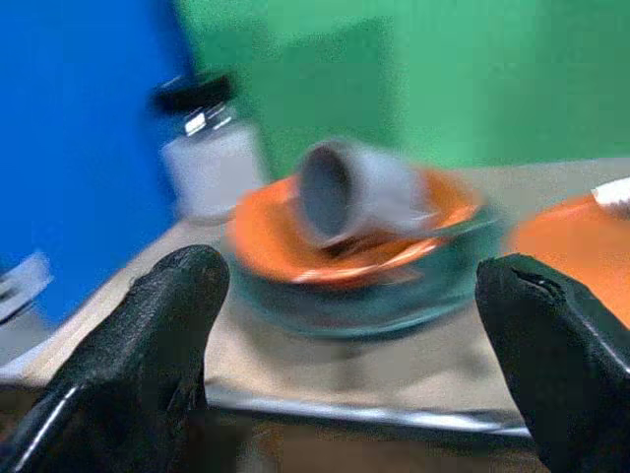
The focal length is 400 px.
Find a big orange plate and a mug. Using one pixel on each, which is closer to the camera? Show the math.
Big orange plate: at (266, 240), depth ~ 32.5 cm
Mug: at (357, 192), depth ~ 26.5 cm
Depths: 26.5 < 32.5
Closer: mug
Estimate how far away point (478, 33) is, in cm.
39.6
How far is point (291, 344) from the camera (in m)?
0.284
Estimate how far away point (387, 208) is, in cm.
26.8
